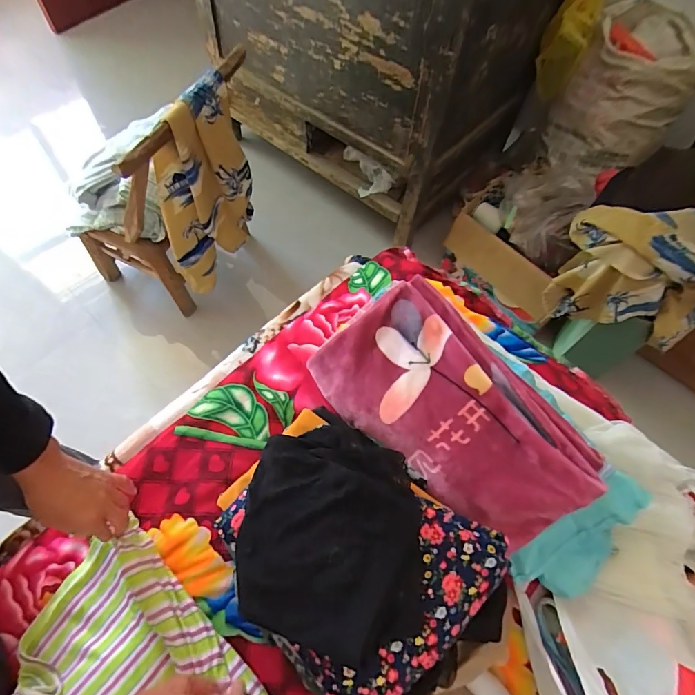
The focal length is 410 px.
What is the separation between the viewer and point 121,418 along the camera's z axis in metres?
1.12

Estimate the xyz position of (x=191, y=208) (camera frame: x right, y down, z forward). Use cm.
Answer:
(-37.8, -33.6, 96.4)

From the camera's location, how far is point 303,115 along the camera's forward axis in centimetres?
130.0

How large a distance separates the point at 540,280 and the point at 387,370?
806 millimetres

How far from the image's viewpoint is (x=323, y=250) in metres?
1.37

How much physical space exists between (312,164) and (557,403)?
3.922ft

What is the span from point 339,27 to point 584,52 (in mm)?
617

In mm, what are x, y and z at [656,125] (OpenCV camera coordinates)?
(791, -572, 1084)

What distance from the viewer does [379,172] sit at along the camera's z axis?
1318mm

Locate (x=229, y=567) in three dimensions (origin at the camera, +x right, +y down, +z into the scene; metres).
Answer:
(-0.159, 0.294, 0.542)

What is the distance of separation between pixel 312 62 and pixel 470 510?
48.83 inches

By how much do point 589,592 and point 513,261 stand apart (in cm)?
91.0

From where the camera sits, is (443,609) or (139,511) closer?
(443,609)

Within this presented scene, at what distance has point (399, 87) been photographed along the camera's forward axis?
1002 millimetres

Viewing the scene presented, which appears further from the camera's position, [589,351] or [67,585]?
[589,351]

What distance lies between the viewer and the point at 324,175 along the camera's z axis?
1.43 m

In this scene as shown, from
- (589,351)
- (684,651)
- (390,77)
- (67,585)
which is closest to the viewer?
(684,651)

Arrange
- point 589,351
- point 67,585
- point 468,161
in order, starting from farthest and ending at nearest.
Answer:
point 468,161 → point 589,351 → point 67,585

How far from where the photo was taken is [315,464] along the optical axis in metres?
0.42

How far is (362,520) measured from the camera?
391mm

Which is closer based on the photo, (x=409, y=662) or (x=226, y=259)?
(x=409, y=662)

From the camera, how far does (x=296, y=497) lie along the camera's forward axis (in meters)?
0.42

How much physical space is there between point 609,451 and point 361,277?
0.45 metres
